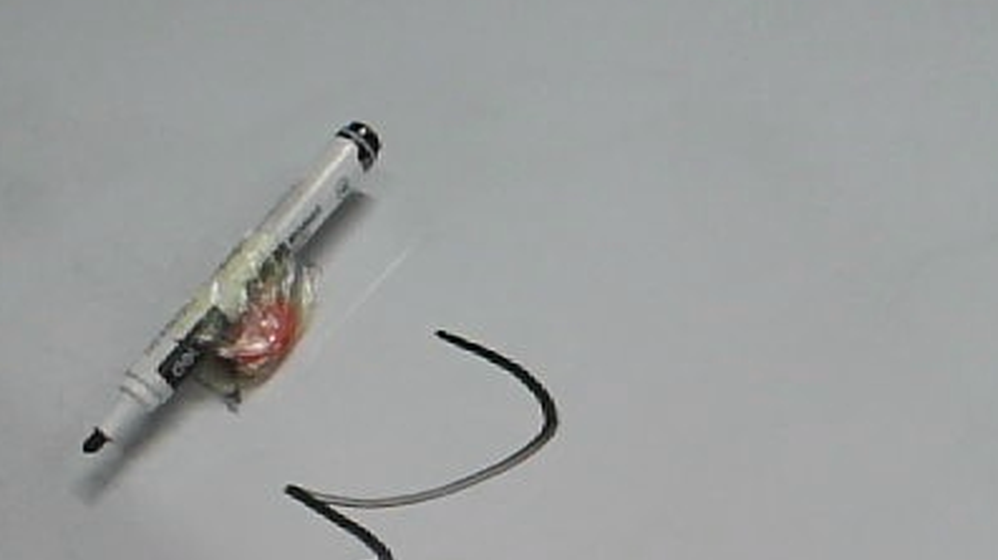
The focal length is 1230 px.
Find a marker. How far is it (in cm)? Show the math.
Position in the image: (202, 321)
Edge pixels: (90, 452), (371, 132)
Span in pixels = √((371 - 90)² + (452 - 132)²) = 426 px
Actual span ≈ 13.7 cm
Depth = focal length · actual span / span in pixels = 1230 · 13.7 / 426 = 39.6 cm
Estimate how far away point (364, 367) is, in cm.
38.2
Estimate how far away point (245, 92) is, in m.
0.474
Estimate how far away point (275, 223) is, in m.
0.394
